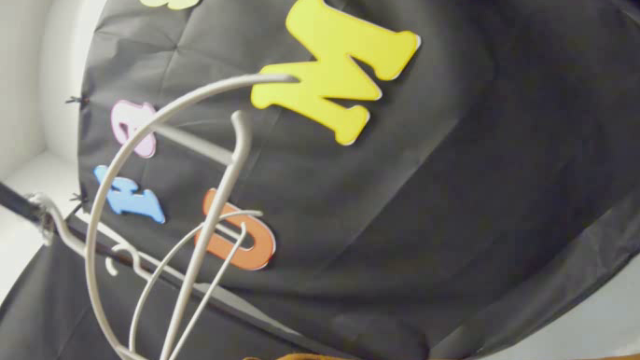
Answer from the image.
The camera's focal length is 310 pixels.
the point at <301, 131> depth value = 28.4 inches
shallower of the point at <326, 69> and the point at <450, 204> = the point at <326, 69>
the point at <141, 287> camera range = 28.8 inches
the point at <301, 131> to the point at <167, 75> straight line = 16.8 inches
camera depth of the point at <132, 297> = 29.1 inches
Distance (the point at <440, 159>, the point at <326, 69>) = 14.3 inches
